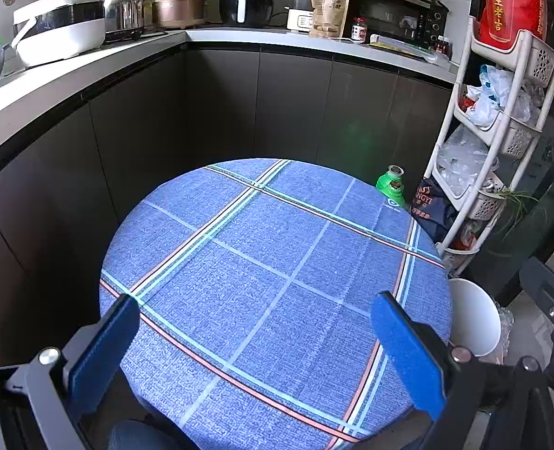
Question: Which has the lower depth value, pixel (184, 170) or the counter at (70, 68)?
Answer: counter at (70, 68)

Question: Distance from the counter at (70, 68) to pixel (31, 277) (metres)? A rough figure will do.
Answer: 0.44

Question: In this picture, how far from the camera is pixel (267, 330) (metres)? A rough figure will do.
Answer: 0.34

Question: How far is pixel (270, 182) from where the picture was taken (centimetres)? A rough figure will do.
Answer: 58

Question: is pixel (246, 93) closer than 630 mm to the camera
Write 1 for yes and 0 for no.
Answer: 0

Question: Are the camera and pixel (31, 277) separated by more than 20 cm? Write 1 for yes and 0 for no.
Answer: 1

